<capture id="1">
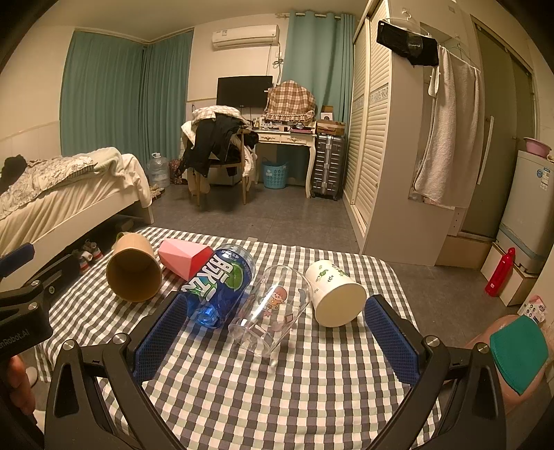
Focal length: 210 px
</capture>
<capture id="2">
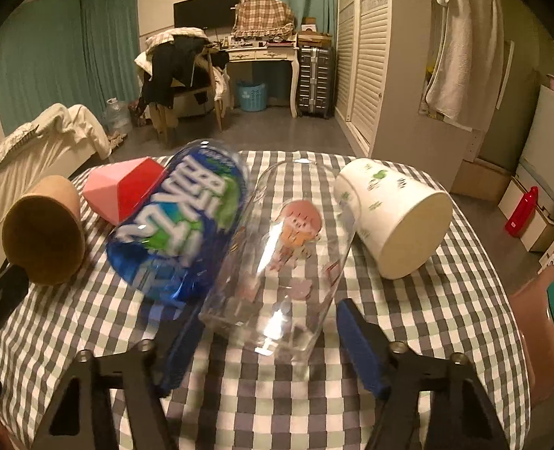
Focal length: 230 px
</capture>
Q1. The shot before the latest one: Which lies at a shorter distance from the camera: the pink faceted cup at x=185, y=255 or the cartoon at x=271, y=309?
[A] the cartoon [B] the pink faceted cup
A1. [A]

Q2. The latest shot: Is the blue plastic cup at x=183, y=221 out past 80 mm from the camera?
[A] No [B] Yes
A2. [B]

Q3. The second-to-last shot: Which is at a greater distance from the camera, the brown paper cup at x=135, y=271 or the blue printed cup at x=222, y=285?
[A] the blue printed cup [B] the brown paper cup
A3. [B]

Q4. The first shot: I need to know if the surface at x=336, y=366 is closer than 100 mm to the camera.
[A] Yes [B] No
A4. [B]

